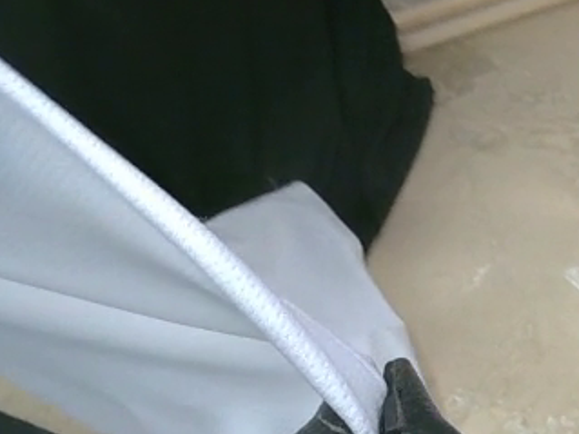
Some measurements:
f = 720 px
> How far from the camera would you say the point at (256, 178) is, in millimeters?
625 millimeters.
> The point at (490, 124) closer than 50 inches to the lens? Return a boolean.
True
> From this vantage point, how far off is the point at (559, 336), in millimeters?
507 millimeters.
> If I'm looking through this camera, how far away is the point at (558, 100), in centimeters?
60.7 centimeters.
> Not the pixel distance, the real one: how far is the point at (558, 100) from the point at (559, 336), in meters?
0.217 meters.
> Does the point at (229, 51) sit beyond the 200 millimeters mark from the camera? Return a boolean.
True
